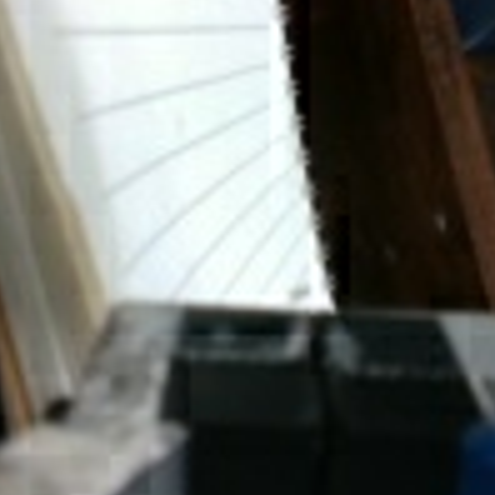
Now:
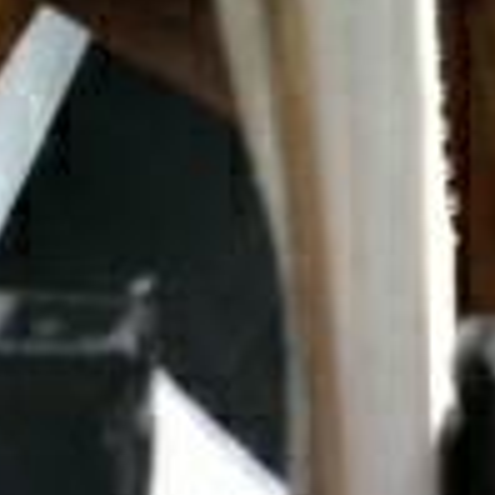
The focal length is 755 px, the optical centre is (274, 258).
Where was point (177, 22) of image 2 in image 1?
hidden
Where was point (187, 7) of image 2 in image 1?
hidden
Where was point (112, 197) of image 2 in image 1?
hidden
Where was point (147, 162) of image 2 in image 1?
hidden
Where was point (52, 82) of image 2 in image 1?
hidden
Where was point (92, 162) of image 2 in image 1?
hidden
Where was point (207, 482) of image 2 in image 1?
out of view
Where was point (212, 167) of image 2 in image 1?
hidden
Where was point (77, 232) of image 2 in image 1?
hidden
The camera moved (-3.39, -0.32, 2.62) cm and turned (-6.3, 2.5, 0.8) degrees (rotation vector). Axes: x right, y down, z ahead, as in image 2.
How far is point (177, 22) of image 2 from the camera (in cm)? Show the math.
In image 1: hidden, so can't triangulate
Estimated depth ≈ 35.4 cm
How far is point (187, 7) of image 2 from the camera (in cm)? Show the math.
In image 1: hidden, so can't triangulate
Estimated depth ≈ 35.2 cm
